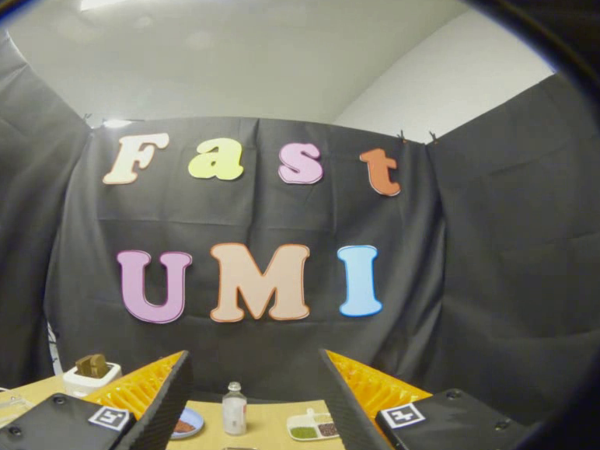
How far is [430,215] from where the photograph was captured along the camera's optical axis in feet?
3.590

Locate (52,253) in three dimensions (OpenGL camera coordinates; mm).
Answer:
(-1075, -102, -715)

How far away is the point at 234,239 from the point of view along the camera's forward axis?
0.904 meters

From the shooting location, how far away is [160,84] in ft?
6.058

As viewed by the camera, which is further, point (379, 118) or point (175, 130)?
point (379, 118)

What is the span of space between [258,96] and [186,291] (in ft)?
7.888

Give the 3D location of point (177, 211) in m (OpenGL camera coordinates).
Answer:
(-0.468, 0.072, -0.906)

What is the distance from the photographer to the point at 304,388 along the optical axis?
2.396 ft

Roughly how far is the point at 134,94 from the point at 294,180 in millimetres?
2207

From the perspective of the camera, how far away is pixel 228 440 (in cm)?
38.6

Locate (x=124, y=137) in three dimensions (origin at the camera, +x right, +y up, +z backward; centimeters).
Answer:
(-85.4, 55.0, -100.3)

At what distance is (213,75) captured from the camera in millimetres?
1938

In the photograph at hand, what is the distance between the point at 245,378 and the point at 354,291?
541 millimetres

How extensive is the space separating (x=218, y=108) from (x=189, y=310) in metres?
2.471

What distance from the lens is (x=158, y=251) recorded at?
2.723 feet

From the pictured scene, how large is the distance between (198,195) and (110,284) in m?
0.533

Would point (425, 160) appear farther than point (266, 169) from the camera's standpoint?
Yes

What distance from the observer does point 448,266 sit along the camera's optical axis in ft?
3.317

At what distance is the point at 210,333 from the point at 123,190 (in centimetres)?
77.8

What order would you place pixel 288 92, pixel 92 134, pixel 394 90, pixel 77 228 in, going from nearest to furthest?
pixel 77 228
pixel 92 134
pixel 394 90
pixel 288 92

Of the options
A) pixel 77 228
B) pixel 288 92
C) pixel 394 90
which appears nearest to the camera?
pixel 77 228

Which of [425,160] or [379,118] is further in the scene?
[379,118]

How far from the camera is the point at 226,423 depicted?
41.3 centimetres
